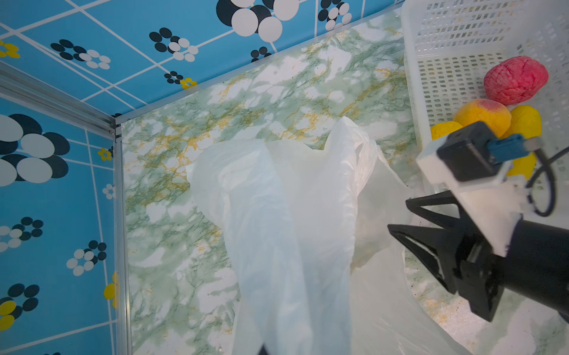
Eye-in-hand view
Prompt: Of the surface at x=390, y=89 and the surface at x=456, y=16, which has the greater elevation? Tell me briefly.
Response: Of the surface at x=390, y=89 and the surface at x=456, y=16, the surface at x=456, y=16 is higher.

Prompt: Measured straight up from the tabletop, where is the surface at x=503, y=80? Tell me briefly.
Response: The surface at x=503, y=80 is 5.4 centimeters above the tabletop.

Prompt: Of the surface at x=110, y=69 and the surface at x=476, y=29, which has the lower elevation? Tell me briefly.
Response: The one that's lower is the surface at x=476, y=29.

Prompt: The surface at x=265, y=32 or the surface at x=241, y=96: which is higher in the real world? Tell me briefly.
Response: The one that's higher is the surface at x=265, y=32.

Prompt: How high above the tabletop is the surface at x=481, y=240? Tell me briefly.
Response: The surface at x=481, y=240 is 18.2 centimeters above the tabletop.

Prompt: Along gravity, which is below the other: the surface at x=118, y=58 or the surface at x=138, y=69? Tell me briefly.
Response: The one that's lower is the surface at x=138, y=69.

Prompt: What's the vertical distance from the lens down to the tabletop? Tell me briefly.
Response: The camera is 37.9 centimeters above the tabletop.

